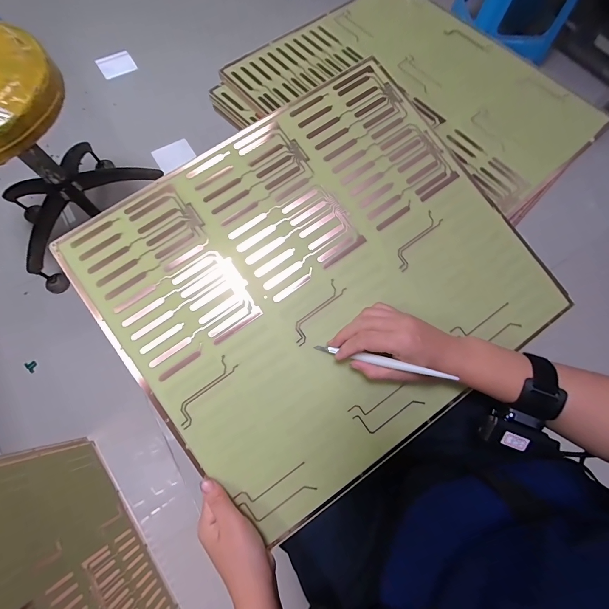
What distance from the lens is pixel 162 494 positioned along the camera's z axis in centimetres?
87.2

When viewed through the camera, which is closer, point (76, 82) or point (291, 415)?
point (291, 415)

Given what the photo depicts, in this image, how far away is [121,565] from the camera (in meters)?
0.597

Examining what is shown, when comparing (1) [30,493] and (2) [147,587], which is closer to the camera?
(1) [30,493]

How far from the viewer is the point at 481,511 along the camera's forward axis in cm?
30.1

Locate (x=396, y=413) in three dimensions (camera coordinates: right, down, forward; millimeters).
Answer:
(110, 129, 354)

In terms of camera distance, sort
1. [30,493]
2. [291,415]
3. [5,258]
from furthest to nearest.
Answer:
[5,258], [30,493], [291,415]

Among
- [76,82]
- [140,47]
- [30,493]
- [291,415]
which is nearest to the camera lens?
[291,415]

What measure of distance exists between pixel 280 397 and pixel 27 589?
20.40 inches

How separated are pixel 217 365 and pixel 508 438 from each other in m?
0.326

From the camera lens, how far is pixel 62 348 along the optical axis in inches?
33.79

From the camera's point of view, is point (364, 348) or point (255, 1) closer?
point (364, 348)

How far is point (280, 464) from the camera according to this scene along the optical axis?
0.340m

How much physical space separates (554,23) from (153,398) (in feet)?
5.192

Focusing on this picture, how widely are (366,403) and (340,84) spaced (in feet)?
1.356

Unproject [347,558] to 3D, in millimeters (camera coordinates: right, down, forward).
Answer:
(47, 283, 331)

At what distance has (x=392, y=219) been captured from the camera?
380 mm

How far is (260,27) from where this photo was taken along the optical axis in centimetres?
155.9

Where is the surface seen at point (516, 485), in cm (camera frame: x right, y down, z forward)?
(22.8, 19.4, 31.9)

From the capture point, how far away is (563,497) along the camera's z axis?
0.296 meters

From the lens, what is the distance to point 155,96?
1.443 m

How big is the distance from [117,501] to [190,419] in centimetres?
55.7

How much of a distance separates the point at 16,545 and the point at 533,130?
1.273 metres
